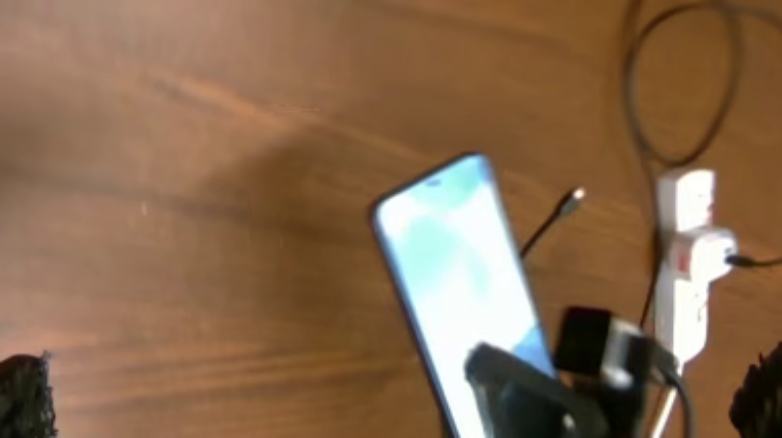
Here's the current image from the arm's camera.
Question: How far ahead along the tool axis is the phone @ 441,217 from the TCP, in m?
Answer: ~0.210 m

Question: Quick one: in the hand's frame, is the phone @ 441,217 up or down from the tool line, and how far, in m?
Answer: down by 0.098 m

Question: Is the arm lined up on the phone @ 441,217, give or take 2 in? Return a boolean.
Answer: false

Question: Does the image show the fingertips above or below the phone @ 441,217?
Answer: below

